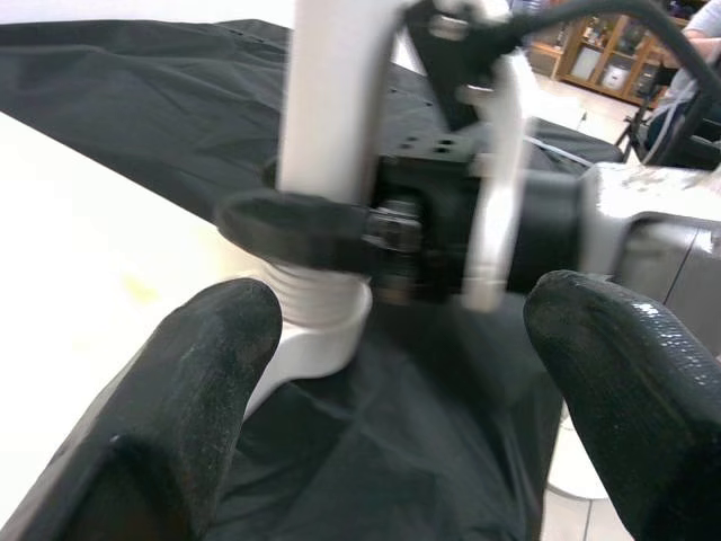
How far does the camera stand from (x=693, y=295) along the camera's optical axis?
5.67 inches

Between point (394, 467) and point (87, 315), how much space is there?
5.79 inches

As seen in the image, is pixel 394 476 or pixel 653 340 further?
pixel 394 476

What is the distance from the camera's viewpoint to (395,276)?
14.3cm

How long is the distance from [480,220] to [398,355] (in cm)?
11.4

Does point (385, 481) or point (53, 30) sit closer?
point (385, 481)

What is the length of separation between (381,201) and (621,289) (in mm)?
97

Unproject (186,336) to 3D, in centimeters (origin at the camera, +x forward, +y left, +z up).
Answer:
(6.9, 2.7, -1.0)

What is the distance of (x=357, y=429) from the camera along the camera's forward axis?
199mm

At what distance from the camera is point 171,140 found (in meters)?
0.353

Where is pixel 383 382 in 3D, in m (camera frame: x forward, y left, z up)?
(0.220, -0.008, -0.054)

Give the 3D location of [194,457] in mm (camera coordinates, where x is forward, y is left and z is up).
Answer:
(60, 23, -25)

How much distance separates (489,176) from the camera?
135mm

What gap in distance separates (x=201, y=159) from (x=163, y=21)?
0.368 metres

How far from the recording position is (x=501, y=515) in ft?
0.608

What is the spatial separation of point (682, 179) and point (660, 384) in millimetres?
117

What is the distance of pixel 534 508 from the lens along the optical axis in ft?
0.633

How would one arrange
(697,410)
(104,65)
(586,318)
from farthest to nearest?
(104,65), (586,318), (697,410)

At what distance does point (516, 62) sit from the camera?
0.402ft

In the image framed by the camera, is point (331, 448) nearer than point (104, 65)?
Yes

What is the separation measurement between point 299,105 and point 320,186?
28mm

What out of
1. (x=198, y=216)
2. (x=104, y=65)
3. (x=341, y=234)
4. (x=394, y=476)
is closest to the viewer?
(x=341, y=234)

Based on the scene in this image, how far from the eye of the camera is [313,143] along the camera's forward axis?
6.11 inches
